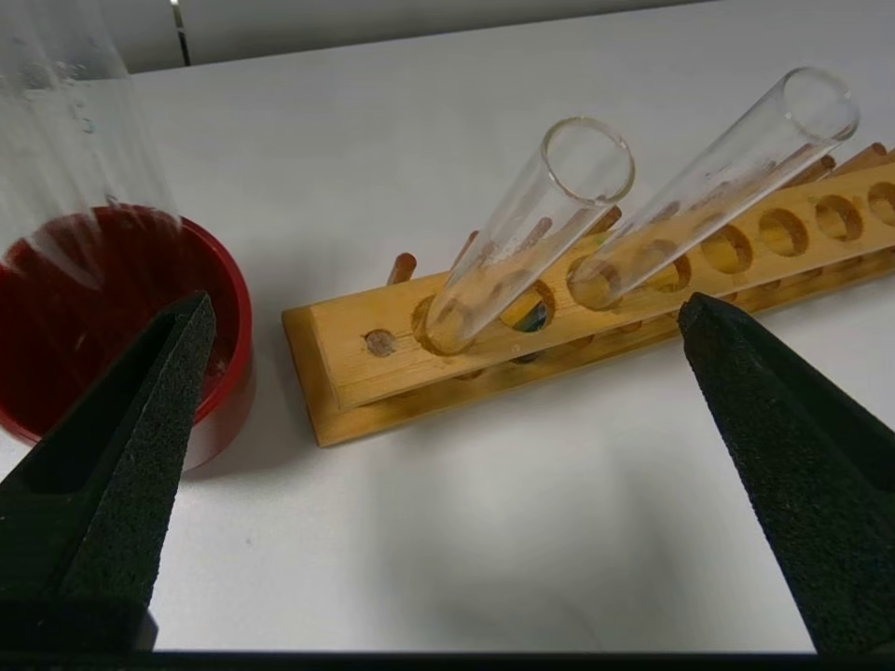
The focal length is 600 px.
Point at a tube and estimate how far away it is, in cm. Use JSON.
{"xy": [803, 117], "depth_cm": 12.4}
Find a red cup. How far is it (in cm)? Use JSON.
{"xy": [28, 378], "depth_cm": 18.7}
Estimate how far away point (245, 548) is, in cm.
24.7
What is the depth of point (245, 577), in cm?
24.3
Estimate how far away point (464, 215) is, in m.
0.318
